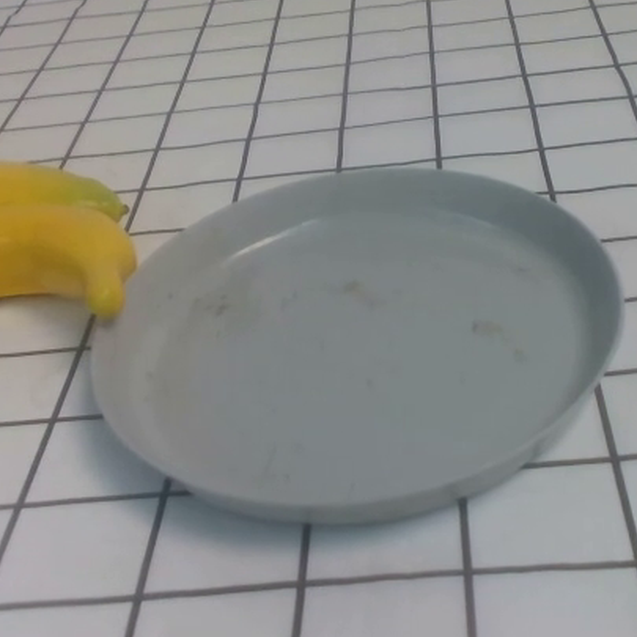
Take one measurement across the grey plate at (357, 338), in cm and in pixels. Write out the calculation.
Actual span ≈ 18.5 cm
Edges: (92, 371), (621, 323)
Span in the image = √((621 - 92)² + (371 - 323)²) = 531 px
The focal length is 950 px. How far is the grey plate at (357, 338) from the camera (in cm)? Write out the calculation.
Depth = focal length · actual span / span in the image = 950 · 18.5 / 531 = 33.1 cm
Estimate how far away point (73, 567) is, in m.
0.30
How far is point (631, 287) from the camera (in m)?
0.37
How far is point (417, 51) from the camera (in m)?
0.56
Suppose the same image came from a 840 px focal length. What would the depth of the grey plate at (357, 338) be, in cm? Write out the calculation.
Depth = focal length · actual span / span in the image = 840 · 18.5 / 531 = 29.3 cm
